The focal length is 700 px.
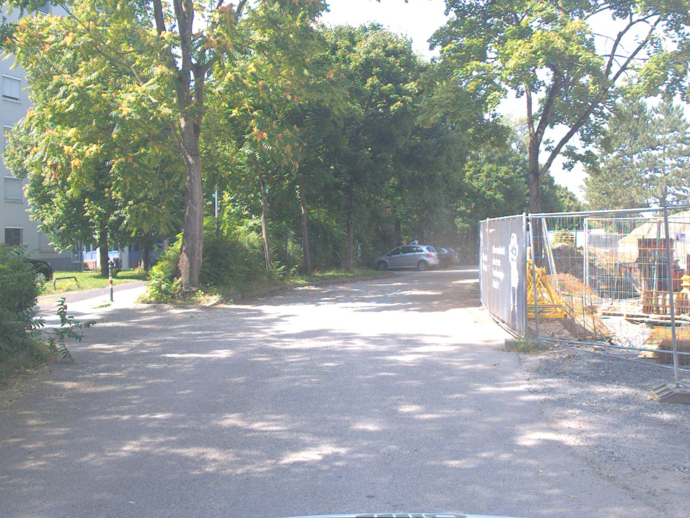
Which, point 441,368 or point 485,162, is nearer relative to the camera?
point 441,368

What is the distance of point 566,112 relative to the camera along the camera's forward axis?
20.2m

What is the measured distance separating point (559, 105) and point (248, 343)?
42.8ft

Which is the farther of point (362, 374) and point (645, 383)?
point (362, 374)

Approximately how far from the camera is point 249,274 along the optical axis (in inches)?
892

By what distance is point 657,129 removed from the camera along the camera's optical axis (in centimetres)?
7184

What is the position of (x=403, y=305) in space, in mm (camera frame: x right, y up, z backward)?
(1465, -1115, -17565)

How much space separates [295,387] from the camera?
7803mm

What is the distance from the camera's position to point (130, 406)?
6.74m

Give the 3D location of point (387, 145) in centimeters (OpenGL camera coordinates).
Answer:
(176, 446, -2866)

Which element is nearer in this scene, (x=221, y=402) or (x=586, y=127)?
(x=221, y=402)

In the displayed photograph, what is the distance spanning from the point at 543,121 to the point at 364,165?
1440cm

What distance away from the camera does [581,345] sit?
10568 mm

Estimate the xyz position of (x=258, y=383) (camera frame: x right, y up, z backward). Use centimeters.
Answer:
(-99, -135, -802)

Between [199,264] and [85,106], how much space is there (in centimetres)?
446

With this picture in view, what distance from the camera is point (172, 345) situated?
1098 centimetres

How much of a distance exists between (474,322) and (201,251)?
7.52 m

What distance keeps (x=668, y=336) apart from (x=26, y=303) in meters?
8.84

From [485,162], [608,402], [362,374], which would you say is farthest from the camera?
[485,162]

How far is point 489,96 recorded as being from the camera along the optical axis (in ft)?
57.5

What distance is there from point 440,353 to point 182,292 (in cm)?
932

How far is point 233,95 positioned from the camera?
67.3 feet

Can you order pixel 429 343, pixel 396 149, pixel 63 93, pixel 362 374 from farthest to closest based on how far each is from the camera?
pixel 396 149
pixel 63 93
pixel 429 343
pixel 362 374
